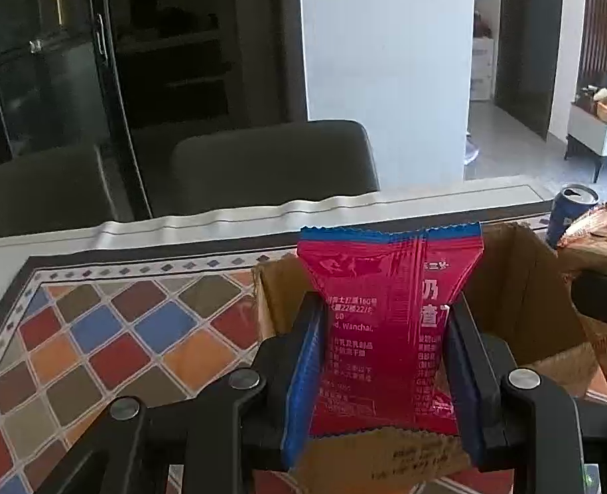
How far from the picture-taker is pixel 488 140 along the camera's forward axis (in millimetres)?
2534

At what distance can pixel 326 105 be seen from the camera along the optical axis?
1321 millimetres

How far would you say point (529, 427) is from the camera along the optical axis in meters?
0.06

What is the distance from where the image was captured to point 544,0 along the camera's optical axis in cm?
222.4

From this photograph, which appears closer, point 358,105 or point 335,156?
point 335,156

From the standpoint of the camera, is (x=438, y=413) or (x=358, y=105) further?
(x=358, y=105)

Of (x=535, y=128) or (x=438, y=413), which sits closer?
(x=438, y=413)

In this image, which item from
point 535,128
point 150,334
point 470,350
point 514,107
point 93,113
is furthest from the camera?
point 514,107

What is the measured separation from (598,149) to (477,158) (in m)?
0.77

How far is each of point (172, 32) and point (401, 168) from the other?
8.469 feet

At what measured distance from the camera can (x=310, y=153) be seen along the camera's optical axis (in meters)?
0.69

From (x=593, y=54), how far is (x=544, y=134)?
762mm

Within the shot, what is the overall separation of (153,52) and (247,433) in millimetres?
3453

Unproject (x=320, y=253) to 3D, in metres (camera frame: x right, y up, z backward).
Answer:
(0.005, -0.002, -0.122)

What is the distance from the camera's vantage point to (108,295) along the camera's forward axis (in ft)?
1.76

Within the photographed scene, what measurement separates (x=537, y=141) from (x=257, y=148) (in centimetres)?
253.7

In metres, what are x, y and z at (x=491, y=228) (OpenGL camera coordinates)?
(0.159, 0.014, -0.320)

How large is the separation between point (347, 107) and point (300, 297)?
1.13 metres

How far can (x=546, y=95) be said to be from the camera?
2.45 metres

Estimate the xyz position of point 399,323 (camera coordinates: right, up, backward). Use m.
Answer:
(0.025, -0.021, -0.106)

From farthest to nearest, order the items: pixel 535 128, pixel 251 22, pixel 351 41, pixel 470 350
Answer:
1. pixel 535 128
2. pixel 251 22
3. pixel 351 41
4. pixel 470 350

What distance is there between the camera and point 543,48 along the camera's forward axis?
2386mm

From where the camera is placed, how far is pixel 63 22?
47.27 inches
